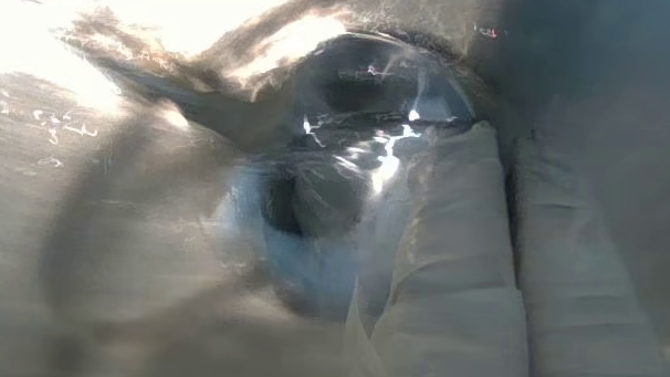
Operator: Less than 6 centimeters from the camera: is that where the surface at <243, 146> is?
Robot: no
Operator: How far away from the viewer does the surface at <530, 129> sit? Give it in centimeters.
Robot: 13.1 centimeters
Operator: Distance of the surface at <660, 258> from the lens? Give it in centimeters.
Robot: 14.2 centimeters
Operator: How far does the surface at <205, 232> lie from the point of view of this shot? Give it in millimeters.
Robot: 145 millimeters
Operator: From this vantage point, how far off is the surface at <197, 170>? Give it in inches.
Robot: 5.5 inches
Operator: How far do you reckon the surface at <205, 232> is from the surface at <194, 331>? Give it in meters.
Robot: 0.026 meters
